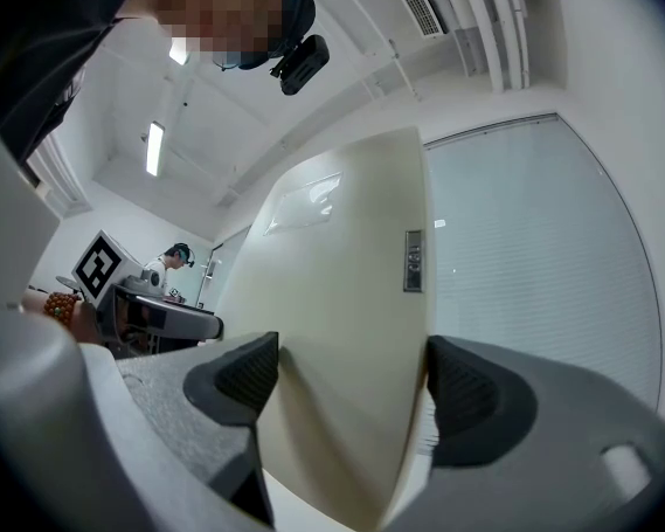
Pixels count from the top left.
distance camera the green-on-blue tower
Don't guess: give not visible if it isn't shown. not visible
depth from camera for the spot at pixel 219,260 8.8 feet
